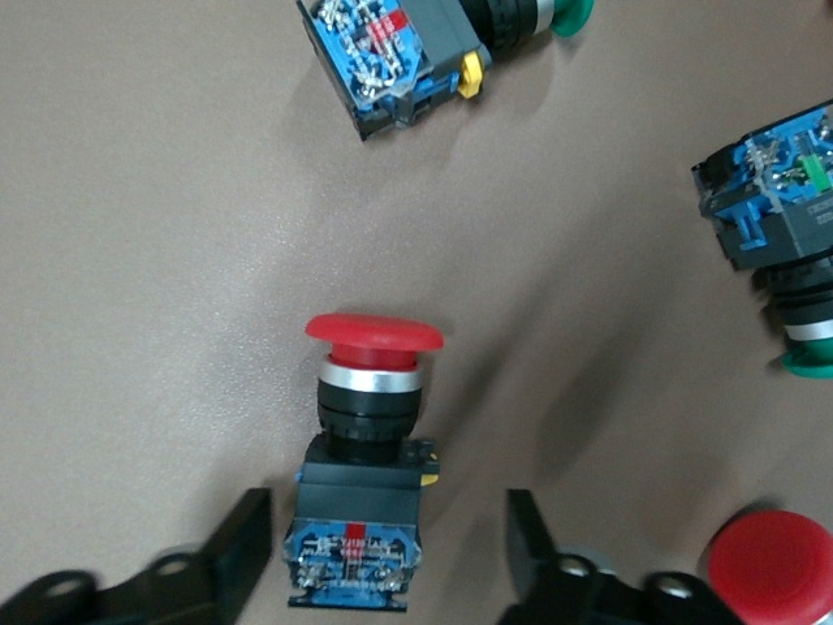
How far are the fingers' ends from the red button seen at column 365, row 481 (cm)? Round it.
4

